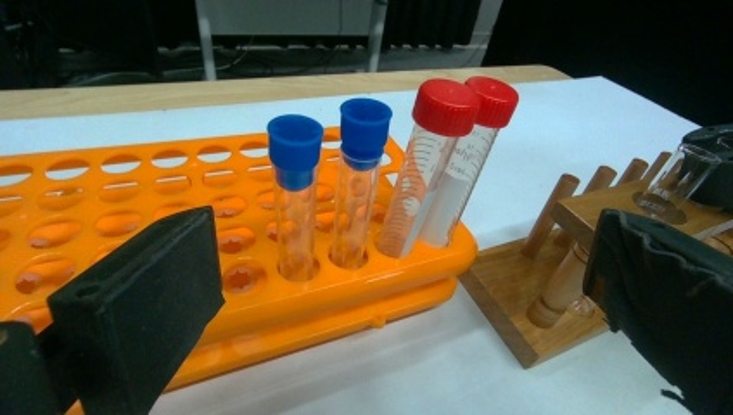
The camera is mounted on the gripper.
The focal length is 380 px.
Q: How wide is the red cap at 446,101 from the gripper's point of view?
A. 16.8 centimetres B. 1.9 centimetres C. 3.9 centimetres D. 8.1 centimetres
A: B. 1.9 centimetres
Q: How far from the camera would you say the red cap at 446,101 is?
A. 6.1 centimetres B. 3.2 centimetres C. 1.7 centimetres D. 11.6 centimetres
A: D. 11.6 centimetres
